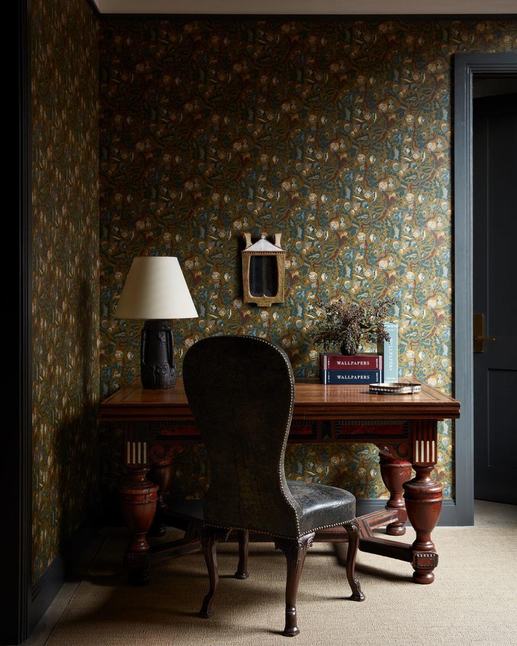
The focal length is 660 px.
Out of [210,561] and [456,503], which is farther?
[456,503]

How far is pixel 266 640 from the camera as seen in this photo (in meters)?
2.41

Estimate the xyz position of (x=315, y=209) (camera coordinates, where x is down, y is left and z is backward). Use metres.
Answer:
(-0.63, -0.31, -3.64)

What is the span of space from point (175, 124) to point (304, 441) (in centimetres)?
187

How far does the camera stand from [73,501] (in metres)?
3.11

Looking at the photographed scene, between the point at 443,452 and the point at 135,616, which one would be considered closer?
the point at 135,616

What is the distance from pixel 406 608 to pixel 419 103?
101 inches

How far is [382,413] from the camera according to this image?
9.30 feet

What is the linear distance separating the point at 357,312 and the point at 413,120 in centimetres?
115

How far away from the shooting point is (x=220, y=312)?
3.66 meters

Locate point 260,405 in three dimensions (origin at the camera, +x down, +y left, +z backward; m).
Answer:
(0.29, -0.01, -2.33)

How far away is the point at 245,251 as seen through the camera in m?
3.61

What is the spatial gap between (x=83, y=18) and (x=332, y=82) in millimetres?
1328

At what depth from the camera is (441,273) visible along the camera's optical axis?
366cm

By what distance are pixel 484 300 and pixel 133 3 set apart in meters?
2.68

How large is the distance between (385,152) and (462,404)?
1.45 m

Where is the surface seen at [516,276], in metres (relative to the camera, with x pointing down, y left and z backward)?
(-0.28, -1.58, -4.08)

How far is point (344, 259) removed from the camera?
366cm

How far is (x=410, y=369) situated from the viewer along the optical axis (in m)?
3.66

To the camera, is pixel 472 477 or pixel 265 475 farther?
pixel 472 477

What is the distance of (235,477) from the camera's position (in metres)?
2.45
